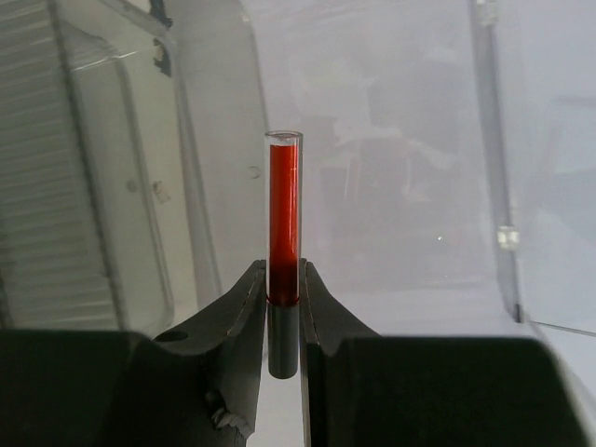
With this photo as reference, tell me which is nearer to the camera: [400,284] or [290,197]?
[290,197]

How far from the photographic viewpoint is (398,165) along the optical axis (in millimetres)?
267

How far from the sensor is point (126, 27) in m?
0.242

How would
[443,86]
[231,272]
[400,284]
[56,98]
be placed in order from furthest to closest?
[231,272] > [400,284] > [443,86] > [56,98]

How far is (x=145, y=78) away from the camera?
0.880 feet

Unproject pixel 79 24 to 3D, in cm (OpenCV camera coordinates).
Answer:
(-13.6, -12.7, 22.4)

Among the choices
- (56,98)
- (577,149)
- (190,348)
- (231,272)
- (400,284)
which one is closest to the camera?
(190,348)

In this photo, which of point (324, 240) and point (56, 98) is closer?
point (56, 98)

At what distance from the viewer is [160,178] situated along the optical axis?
0.841ft

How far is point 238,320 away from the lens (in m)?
0.085

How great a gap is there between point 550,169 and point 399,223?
101 mm

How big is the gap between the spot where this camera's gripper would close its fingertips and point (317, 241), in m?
0.144

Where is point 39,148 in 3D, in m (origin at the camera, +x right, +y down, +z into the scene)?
(-0.092, -0.029, 0.128)

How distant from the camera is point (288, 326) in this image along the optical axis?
14.1 centimetres

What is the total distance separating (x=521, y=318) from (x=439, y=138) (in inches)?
5.45

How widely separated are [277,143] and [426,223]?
174 mm

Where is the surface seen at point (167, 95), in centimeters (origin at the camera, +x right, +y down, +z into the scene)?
(-10.0, -10.2, 27.6)

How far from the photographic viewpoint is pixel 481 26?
0.233m

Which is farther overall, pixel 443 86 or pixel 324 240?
pixel 324 240

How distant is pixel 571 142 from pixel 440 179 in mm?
78

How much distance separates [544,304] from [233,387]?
0.252 metres

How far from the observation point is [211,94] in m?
0.285

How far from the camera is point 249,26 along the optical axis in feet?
0.896

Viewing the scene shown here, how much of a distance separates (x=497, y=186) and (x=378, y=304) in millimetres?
120

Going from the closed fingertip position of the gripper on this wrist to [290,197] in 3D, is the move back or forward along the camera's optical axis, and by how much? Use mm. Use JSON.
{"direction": "back", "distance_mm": 21}

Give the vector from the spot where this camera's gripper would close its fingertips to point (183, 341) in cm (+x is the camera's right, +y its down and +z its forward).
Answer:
(-1.6, 0.5, -8.0)

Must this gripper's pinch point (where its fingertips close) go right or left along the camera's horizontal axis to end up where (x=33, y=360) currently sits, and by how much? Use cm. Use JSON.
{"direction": "left", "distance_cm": 1.7}
